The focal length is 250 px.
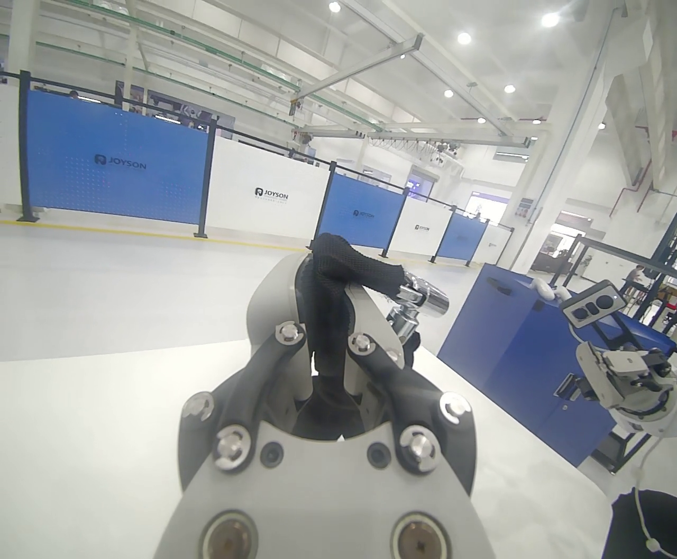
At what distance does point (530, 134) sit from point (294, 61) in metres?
4.818

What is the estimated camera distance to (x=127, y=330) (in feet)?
4.483

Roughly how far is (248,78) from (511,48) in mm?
4969

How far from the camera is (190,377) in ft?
1.355

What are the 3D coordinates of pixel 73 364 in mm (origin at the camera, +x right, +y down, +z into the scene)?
(-394, 131, 365)

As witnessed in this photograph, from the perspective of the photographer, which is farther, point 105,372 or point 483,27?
point 483,27

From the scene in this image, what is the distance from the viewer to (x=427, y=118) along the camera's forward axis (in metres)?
5.974

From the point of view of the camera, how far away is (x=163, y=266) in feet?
7.008

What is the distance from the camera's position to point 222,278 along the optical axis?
222.2 centimetres

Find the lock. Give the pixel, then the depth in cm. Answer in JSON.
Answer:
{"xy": [423, 299], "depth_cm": 13.9}

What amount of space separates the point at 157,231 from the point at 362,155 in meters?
5.018

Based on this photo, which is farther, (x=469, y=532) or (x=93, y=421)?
(x=93, y=421)

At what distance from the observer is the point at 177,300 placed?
174.8 centimetres

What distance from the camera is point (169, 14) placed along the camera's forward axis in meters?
3.643

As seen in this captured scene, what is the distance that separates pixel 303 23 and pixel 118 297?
5322 mm

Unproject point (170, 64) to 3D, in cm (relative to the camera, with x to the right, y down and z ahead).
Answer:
(-301.6, -410.3, 450.3)

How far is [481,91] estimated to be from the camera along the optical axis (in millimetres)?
3985

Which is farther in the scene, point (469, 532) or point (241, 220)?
point (241, 220)
